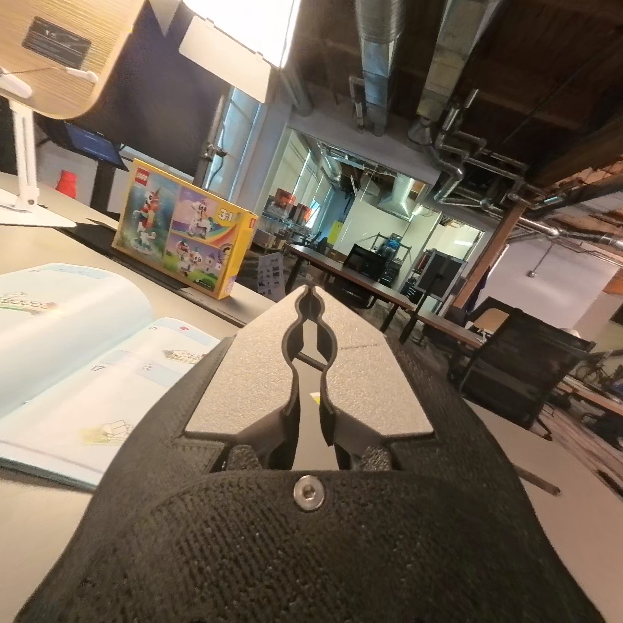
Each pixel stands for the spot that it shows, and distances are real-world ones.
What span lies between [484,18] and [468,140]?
2202 millimetres

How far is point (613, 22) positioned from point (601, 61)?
43.5cm

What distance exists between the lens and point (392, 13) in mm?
2204

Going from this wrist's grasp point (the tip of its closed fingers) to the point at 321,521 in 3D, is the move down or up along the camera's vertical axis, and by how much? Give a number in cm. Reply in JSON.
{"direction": "down", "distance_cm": 5.1}

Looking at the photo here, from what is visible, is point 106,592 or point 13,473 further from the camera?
point 13,473

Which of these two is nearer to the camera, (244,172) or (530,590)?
(530,590)

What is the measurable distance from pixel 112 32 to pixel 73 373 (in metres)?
0.406

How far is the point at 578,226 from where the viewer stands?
458.8 cm

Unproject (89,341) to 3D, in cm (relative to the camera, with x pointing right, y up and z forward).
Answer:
(-16.9, -2.3, 19.9)

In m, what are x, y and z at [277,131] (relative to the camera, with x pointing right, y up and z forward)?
(-0.607, 3.250, 4.721)

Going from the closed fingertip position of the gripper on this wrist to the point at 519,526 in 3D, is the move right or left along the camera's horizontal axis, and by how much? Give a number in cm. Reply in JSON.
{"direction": "right", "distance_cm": 3.9}

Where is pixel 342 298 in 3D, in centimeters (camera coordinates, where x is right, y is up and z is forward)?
(34.6, 14.3, 291.5)

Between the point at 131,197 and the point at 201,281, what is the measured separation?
0.542 feet

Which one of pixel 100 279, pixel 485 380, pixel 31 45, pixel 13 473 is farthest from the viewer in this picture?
pixel 485 380

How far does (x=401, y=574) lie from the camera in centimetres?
4.1

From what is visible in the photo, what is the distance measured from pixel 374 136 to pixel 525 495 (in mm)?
5420

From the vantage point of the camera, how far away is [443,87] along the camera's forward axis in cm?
282.9

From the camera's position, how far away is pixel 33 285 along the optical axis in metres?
0.208

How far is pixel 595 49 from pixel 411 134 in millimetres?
2028

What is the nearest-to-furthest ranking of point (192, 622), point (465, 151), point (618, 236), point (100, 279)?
point (192, 622), point (100, 279), point (465, 151), point (618, 236)

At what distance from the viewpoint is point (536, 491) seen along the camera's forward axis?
29.5 centimetres

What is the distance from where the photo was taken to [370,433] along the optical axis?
0.213 ft

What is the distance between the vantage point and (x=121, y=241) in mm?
414

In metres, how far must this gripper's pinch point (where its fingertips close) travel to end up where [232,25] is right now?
0.651

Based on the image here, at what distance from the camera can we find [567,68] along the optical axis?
8.323ft

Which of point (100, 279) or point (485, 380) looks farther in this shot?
point (485, 380)

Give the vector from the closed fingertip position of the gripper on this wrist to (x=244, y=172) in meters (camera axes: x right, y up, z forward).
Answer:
(-1.263, 2.596, 4.753)
